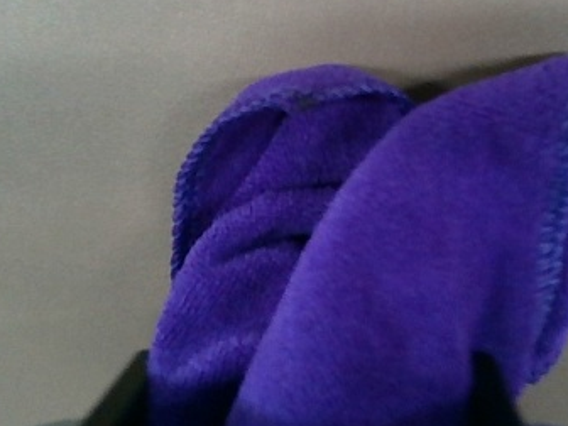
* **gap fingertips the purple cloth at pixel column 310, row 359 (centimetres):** 5.6
